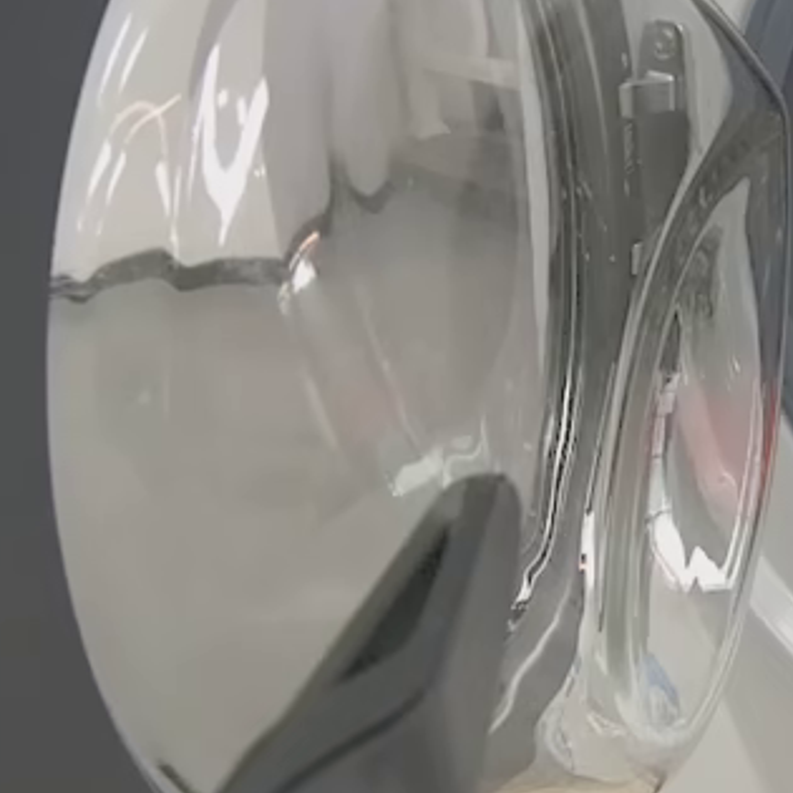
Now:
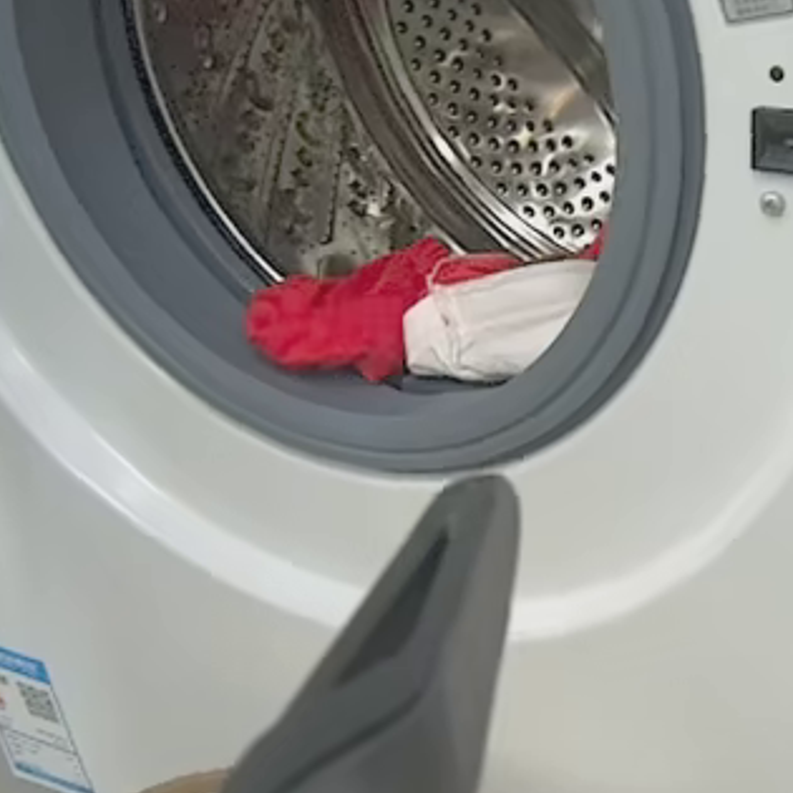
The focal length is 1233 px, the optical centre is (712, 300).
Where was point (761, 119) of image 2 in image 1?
out of view
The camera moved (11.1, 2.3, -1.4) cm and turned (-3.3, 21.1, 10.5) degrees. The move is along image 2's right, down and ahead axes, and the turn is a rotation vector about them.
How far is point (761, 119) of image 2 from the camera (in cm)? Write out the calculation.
Match in image 1: out of view, so can't triangulate
Depth by eye ≈ 40.6 cm
